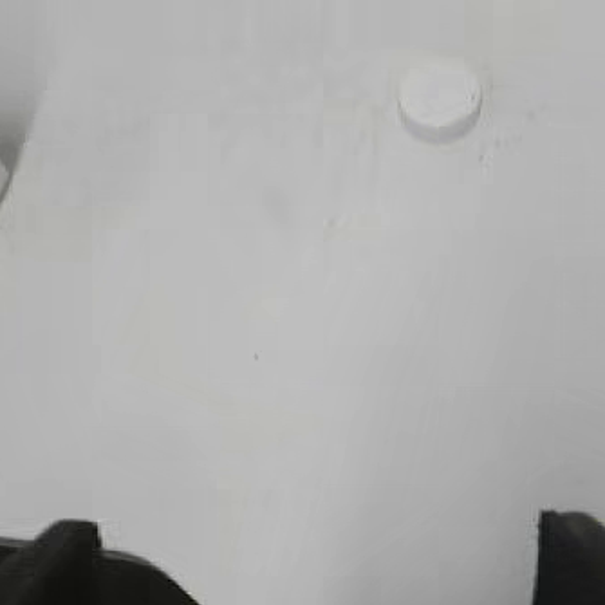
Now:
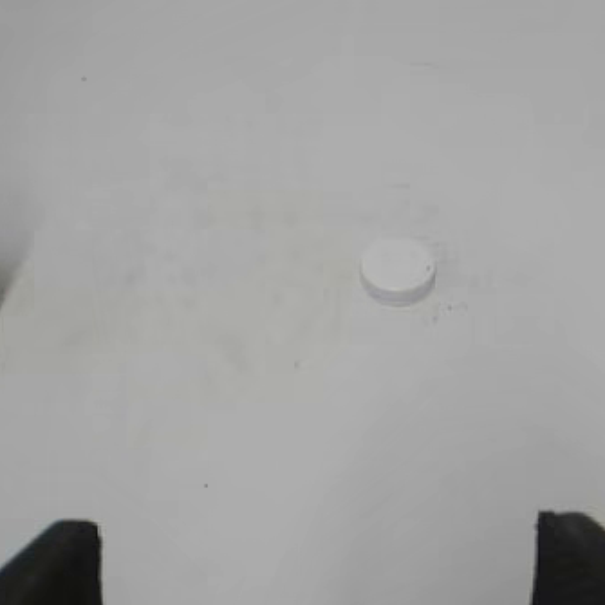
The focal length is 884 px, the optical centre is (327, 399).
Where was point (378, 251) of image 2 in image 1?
[418, 81]
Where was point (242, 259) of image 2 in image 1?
[270, 96]
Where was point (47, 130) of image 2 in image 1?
out of view
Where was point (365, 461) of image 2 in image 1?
[408, 317]
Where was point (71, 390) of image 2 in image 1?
[98, 252]
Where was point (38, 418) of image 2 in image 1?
[67, 282]
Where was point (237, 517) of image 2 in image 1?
[277, 381]
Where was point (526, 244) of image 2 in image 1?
[584, 63]
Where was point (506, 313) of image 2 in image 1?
[560, 145]
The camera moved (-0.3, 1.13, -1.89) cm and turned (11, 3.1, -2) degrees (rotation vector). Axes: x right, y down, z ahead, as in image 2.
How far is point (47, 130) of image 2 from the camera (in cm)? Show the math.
In image 1: out of view, so can't triangulate
Depth ≈ 55.6 cm
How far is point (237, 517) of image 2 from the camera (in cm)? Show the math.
In image 1: (277, 381)
Lens distortion: small
Without the rotation = (277, 381) rotated by (-11, -3.1, 2) degrees = (225, 550)
Parallax in y = 550 - 517 = 33 px
Pixels from centre = 550 - 399 = 151 px
Depth = (focal length × move down - pixels from centre × move ahead) / parallax = (884 × 1.13 - 151 × (-1.89)) / 33 = (998.92 - (-285.39)) / 33 = 1284.31 / 33 = 38.9 cm
